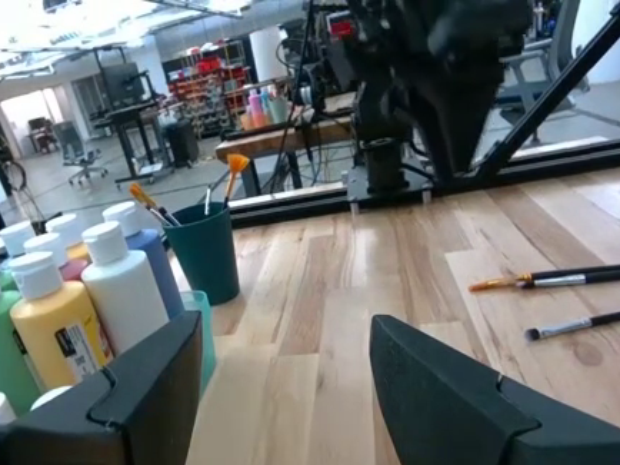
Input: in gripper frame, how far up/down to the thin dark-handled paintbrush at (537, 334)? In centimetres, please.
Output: 10.3 down
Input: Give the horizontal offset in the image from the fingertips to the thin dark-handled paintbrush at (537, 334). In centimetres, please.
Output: 19.2 right
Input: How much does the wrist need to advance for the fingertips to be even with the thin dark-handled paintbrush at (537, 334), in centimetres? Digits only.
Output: 19.1
